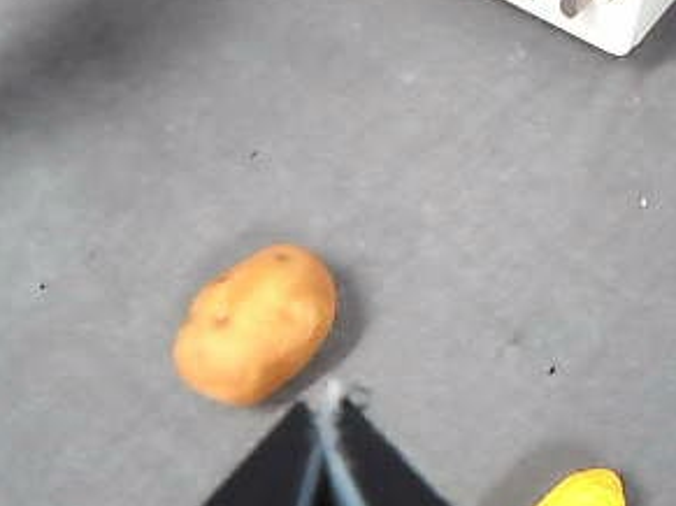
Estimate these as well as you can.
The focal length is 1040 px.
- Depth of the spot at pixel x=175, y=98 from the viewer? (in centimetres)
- around 64.1 centimeters
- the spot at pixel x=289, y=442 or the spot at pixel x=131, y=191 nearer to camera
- the spot at pixel x=289, y=442
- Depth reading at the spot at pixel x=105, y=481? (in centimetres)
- around 53.0 centimeters
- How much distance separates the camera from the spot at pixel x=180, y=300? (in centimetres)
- around 57.5 centimeters
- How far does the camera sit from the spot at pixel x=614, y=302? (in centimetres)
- around 55.8 centimeters
